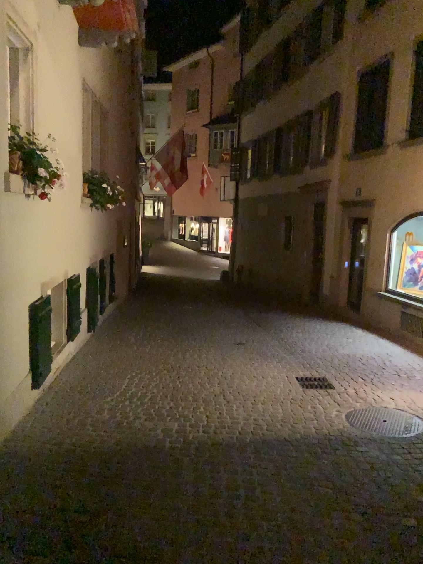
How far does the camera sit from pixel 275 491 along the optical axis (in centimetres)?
307

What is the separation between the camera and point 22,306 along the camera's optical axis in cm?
402

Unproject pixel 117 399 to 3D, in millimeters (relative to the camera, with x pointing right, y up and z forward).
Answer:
(-930, -1219, 4648)

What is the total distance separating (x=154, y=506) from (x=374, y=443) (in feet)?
6.69

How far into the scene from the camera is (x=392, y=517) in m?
2.84

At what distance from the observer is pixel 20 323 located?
13.0ft

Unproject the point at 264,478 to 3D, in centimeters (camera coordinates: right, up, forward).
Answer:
(37, -140, 324)

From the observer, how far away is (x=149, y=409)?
175 inches

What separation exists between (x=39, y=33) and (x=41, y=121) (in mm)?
846

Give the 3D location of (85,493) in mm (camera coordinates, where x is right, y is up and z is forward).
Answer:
(-782, -1365, 2941)

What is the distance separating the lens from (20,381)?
393 centimetres

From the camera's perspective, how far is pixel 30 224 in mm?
4070

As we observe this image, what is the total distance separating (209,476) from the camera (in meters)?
3.25

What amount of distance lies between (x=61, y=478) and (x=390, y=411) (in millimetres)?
3155

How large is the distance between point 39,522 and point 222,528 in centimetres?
103

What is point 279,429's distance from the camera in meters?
4.12
